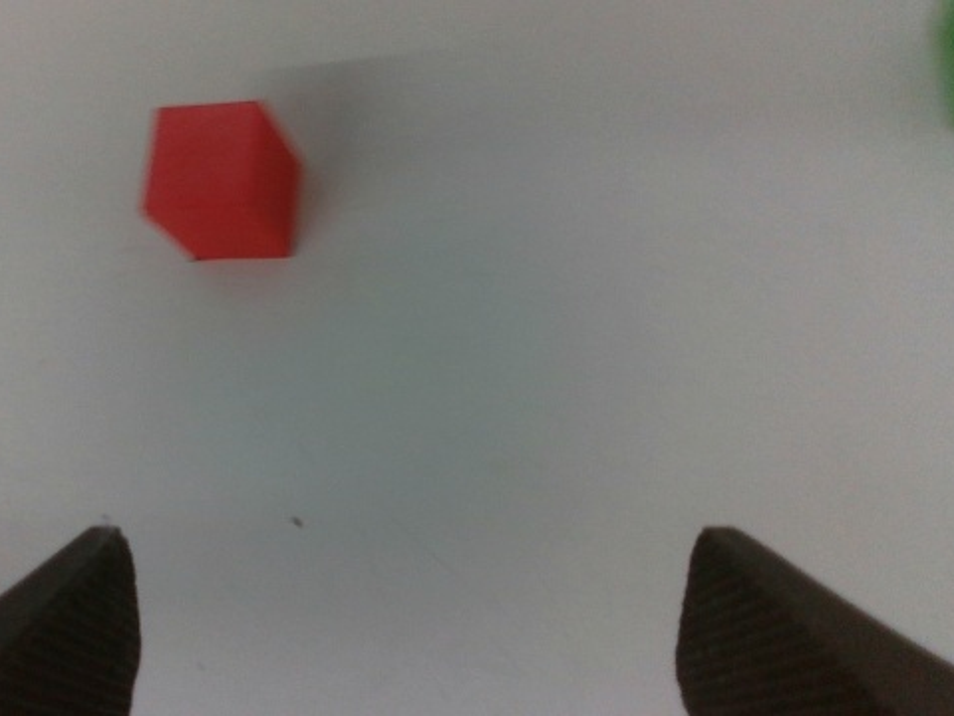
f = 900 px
- Compute the displacement from the fingertips to the red cube in the end-effector frame.
1: right: 64mm / up: 6mm / forward: 263mm 2: left: 64mm / up: 6mm / forward: 263mm
- 2: left: 64mm / up: 6mm / forward: 263mm
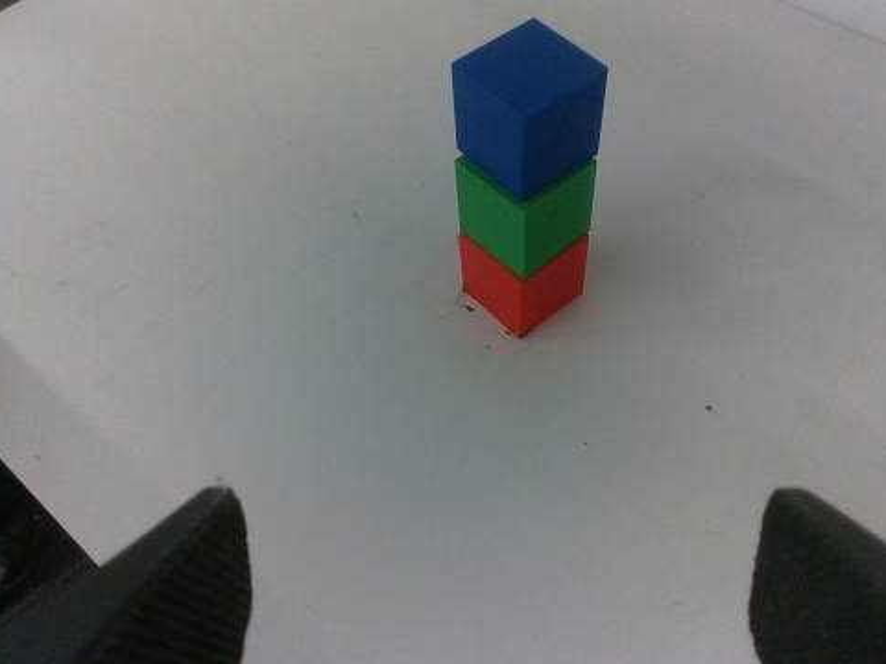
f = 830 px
- Compute the displacement from the fingertips to the blue cube in the end-effector frame.
1: left: 24mm / up: 47mm / forward: 269mm 2: right: 24mm / up: 47mm / forward: 269mm 3: left: 24mm / down: 47mm / forward: 269mm 4: right: 24mm / down: 47mm / forward: 269mm
- 2: right: 24mm / up: 47mm / forward: 269mm
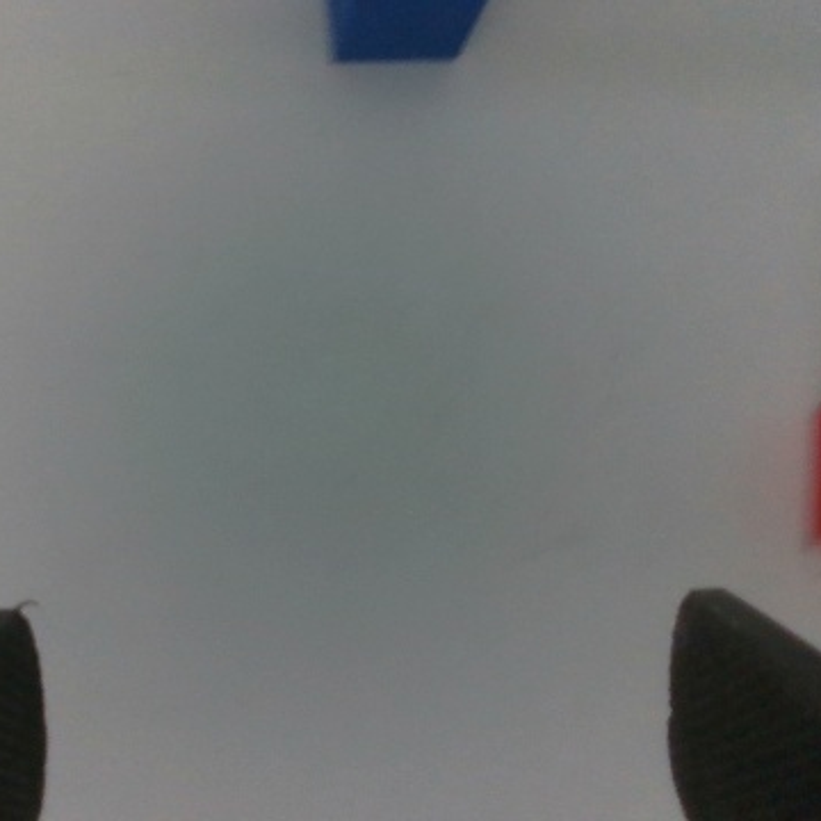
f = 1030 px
- Compute the displacement from the fingertips to the blue cube in the end-effector frame.
1: left: 32mm / down: 65mm / forward: 297mm 2: right: 32mm / down: 65mm / forward: 297mm 3: right: 32mm / up: 65mm / forward: 297mm 4: left: 32mm / up: 65mm / forward: 297mm
- 3: right: 32mm / up: 65mm / forward: 297mm
